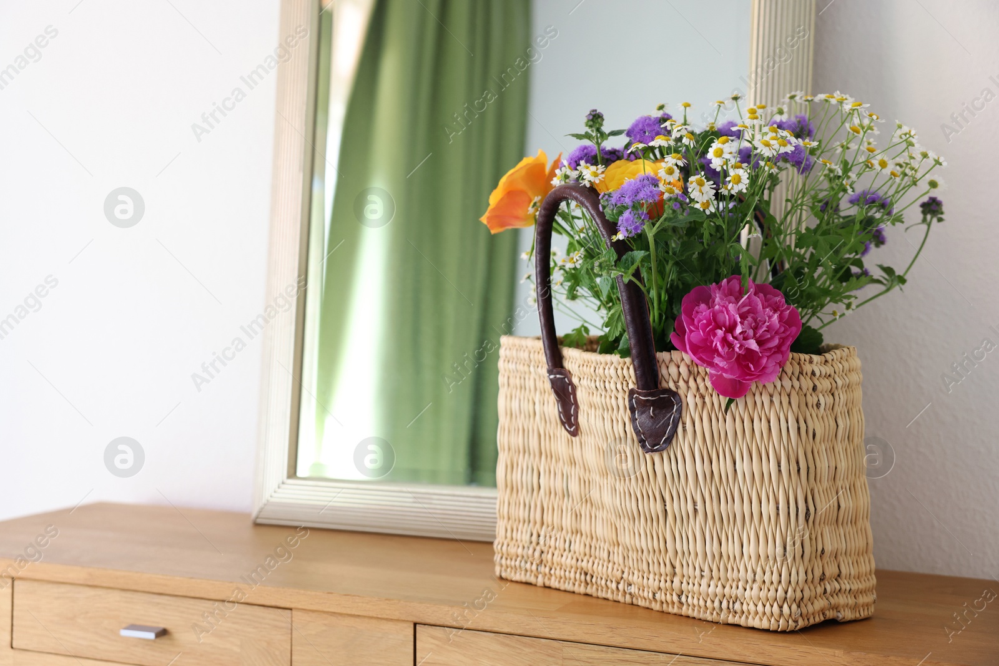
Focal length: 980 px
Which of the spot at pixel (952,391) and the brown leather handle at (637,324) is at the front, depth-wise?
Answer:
The closer one is the brown leather handle at (637,324).
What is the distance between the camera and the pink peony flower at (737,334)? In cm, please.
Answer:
The camera is 72.5 centimeters from the pink peony flower at (737,334).
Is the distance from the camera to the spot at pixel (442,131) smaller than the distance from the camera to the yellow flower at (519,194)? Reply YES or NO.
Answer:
NO
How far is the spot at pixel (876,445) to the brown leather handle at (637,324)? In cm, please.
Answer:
38.1 centimeters or so.
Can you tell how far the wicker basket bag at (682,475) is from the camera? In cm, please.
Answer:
About 78.7 centimeters.
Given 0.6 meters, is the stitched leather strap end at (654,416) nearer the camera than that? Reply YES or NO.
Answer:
NO
